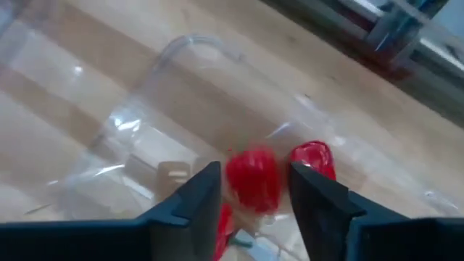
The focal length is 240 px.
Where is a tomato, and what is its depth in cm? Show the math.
Pixel: (254, 177)
Opposite edges: (246, 151), (264, 213)
Size in pixels = sqrt((264 - 246)**2 + (213 - 151)**2) = 65 px
Real size ~ 3.8 cm
Distance from the camera = focal length * real size / size in pixels = 240 * 3.8 / 65 = 14.0 cm
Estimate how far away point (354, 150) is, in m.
0.154
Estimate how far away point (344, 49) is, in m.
0.158
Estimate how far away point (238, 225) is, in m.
0.146
